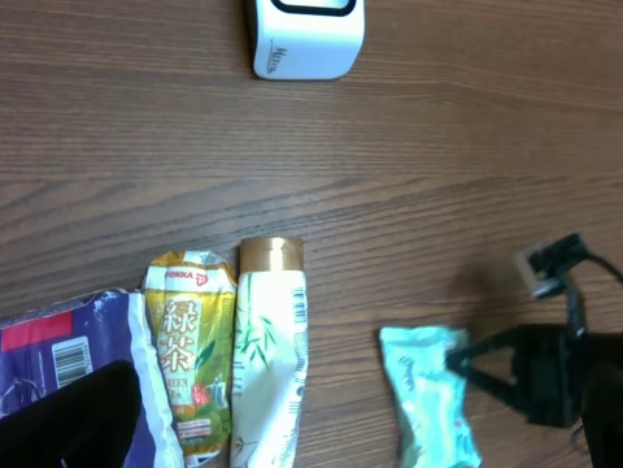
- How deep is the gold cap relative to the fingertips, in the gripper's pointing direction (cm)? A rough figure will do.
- approximately 20 centimeters
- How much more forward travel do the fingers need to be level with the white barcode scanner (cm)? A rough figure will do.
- approximately 29 centimeters
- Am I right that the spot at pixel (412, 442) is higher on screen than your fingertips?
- no
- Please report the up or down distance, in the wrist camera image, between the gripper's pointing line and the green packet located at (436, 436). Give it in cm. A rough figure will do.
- down: 23 centimeters
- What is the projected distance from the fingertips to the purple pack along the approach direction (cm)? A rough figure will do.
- approximately 9 centimeters
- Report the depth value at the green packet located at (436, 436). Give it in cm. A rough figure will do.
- approximately 35 centimeters
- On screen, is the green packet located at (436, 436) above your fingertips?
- no
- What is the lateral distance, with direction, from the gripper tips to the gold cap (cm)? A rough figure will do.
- left: 6 centimeters
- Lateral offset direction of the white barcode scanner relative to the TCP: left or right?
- left
